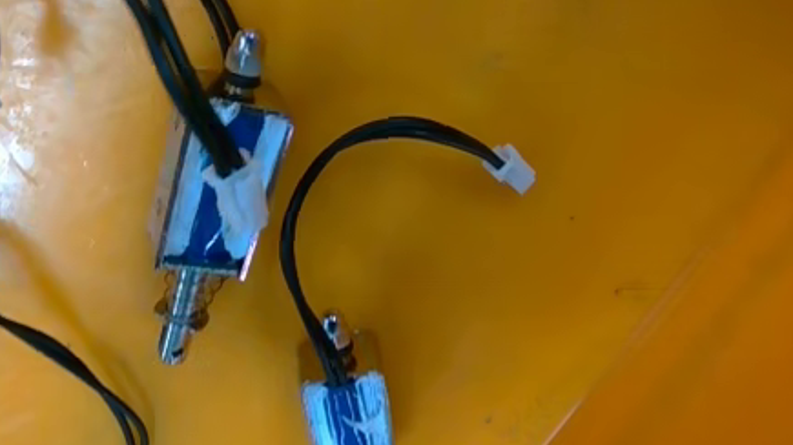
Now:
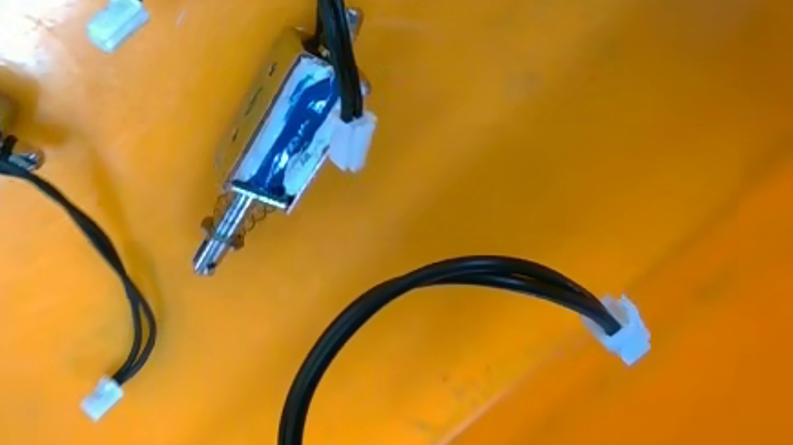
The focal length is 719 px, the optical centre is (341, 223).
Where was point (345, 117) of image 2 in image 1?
[222, 172]
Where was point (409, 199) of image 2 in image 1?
[390, 229]
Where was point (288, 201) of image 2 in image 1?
[238, 265]
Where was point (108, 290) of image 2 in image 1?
[84, 395]
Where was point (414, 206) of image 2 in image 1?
[398, 236]
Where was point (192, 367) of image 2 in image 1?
out of view
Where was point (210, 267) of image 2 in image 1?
[177, 354]
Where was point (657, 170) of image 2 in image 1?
[684, 131]
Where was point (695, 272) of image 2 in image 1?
[762, 243]
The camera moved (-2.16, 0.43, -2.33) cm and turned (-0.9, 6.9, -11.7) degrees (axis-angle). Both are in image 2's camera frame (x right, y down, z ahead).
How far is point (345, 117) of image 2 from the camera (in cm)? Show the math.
Same point in image 1: (222, 172)
Lens distortion: small
Without the rotation = (222, 172) rotated by (0.9, -6.9, 11.7) degrees = (146, 126)
Disparity in x = 146 - 345 = -199 px
Pixels from centre = 146 - 341 = -195 px
Depth = (focal length · move right - pixels from centre · move ahead) / disparity = (719 · (-2.16) - (-195) · (-2.33)) / (-199) = (-1553.04 - 454.35) / (-199) = -2007.39 / (-199) = 10.1 cm
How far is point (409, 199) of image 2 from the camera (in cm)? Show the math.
Same point in image 1: (390, 229)
Lens distortion: small
Without the rotation = (390, 229) rotated by (0.9, -6.9, 11.7) degrees = (303, 219)
Disparity in x = 303 - 409 = -106 px
Pixels from centre = 303 - 341 = -38 px
Depth = (focal length · move right - pixels from centre · move ahead) / disparity = (719 · (-2.16) - (-38) · (-2.33)) / (-106) = (-1553.04 - 88.54) / (-106) = -1641.58 / (-106) = 15.5 cm
